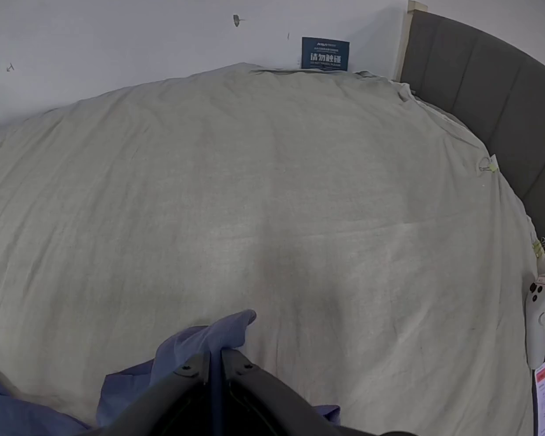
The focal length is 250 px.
Give me the depth of the spot at pixel x=355, y=318. I need it in centimetres. Roughly is fine. Answer in a sentence.
From the viewpoint of this photo, the spot at pixel x=355, y=318 is 23 centimeters away.

Give me the depth of the spot at pixel x=210, y=224. I need it in centimetres. Roughly is fine. Answer in a sentence.
From the viewpoint of this photo, the spot at pixel x=210, y=224 is 29 centimeters away.

Give me the depth of the spot at pixel x=160, y=320. I need it in centimetres. Roughly is fine. Answer in a sentence.
From the viewpoint of this photo, the spot at pixel x=160, y=320 is 21 centimeters away.

Give me the depth of the spot at pixel x=152, y=342. I need it in centimetres. Roughly is fine. Answer in a sentence.
From the viewpoint of this photo, the spot at pixel x=152, y=342 is 20 centimeters away.

